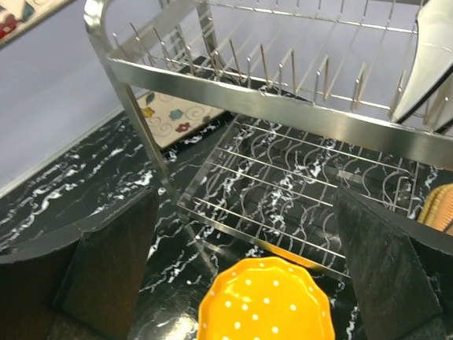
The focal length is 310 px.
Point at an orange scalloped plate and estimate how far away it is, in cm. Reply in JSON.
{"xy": [263, 298], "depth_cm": 47.4}
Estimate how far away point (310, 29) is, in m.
0.64
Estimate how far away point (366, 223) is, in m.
0.11
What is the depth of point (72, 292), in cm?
7.8
